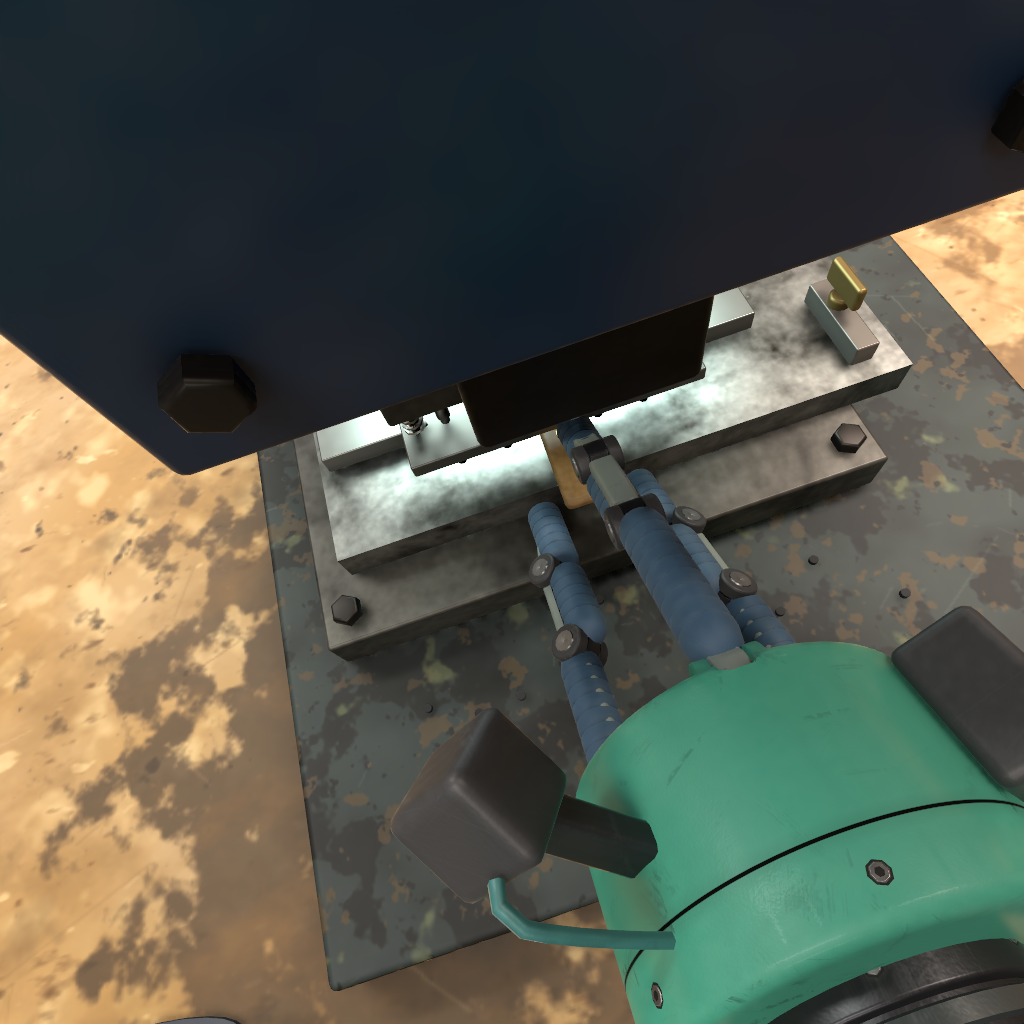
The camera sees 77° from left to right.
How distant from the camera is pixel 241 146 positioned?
96 mm

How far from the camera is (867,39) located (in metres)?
0.11

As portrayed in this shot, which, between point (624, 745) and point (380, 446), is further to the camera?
point (380, 446)

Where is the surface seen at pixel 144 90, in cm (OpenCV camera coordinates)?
(-5.0, -5.7, 8.7)

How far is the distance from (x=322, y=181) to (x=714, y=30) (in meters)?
0.07

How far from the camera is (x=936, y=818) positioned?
0.388ft

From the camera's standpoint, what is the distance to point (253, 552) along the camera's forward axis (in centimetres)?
42.7

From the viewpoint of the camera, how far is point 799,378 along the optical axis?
32.9cm

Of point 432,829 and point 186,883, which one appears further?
point 186,883

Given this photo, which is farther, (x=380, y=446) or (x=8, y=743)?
(x=8, y=743)

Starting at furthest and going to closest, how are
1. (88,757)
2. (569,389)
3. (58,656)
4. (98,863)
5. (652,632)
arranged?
(58,656), (88,757), (98,863), (652,632), (569,389)

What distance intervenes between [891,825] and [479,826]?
75 mm

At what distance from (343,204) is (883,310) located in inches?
15.40

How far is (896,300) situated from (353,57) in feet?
1.33

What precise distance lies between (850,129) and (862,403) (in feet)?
0.91

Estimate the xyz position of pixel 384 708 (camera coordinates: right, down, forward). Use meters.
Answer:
(-0.066, 0.102, 0.334)

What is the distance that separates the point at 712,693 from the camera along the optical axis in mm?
146

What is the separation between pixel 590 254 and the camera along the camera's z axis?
134 millimetres

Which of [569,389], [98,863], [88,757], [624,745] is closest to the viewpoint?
[624,745]

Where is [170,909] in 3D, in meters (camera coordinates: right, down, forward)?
(-0.180, 0.210, 0.340)

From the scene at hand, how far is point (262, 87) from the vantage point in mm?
91

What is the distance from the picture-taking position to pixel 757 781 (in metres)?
0.13

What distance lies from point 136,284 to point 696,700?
139 millimetres
